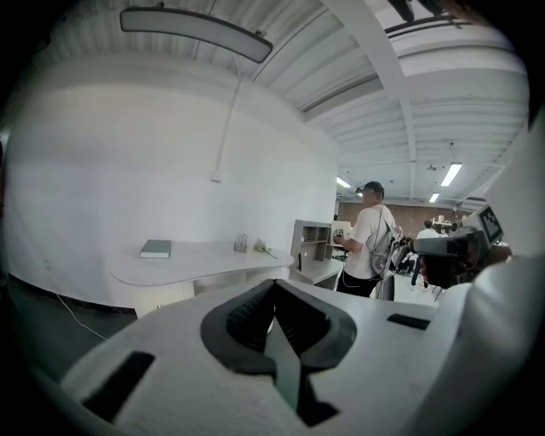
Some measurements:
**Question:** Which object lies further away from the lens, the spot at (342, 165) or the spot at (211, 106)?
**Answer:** spot at (342, 165)

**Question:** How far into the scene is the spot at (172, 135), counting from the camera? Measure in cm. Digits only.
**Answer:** 78.1

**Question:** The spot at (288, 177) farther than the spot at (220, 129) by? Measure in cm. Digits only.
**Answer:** 50.2

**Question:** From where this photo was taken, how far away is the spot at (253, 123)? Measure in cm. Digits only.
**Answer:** 117.9

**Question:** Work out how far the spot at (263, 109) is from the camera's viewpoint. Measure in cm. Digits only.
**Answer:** 122.2

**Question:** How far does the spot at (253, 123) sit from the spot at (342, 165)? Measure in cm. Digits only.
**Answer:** 294.8

